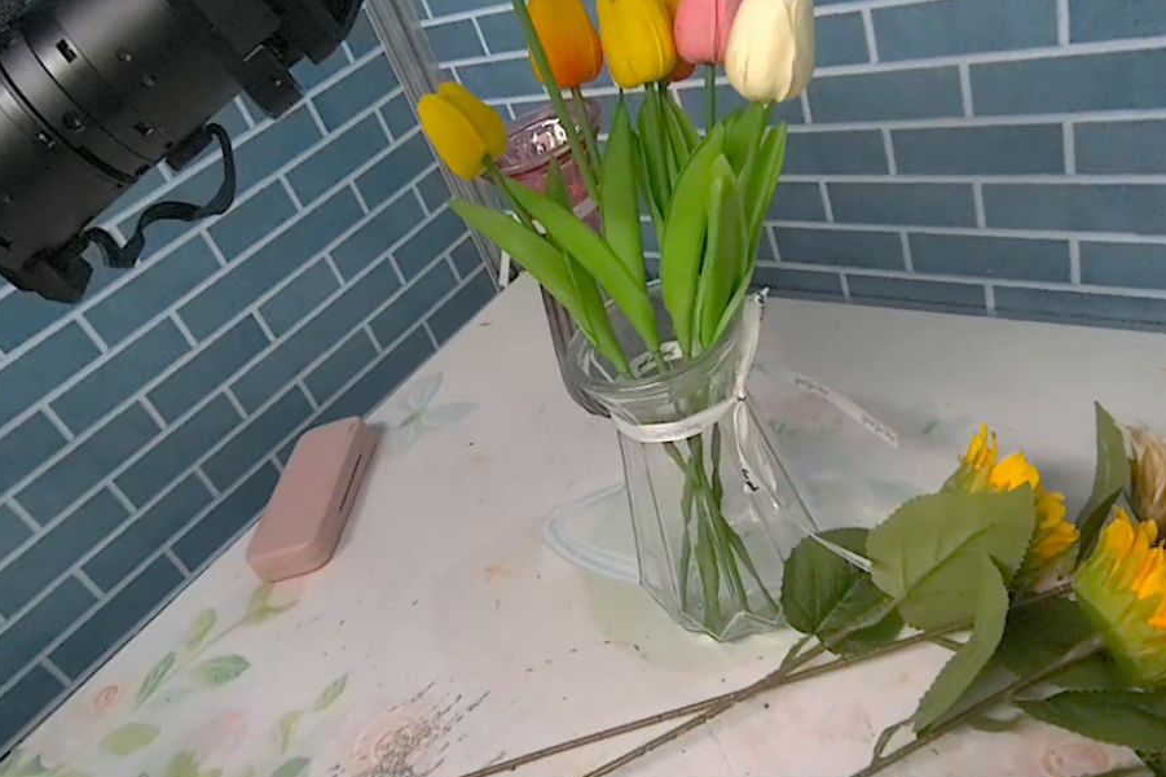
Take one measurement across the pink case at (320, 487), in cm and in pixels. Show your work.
Real size ≈ 15.3 cm
Edges: (275, 580), (354, 418)
Size in pixels = √((354 − 275)² + (580 − 418)²) = 180 px
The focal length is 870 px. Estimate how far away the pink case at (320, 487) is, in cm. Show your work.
Depth = focal length × real size ÷ size in pixels = 870 × 15.3 ÷ 180 = 74.0 cm
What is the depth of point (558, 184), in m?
0.438
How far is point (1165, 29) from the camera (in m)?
0.495
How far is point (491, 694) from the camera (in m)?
0.547
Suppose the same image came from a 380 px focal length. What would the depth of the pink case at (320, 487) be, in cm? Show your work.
Depth = focal length × real size ÷ size in pixels = 380 × 15.3 ÷ 180 = 32.3 cm
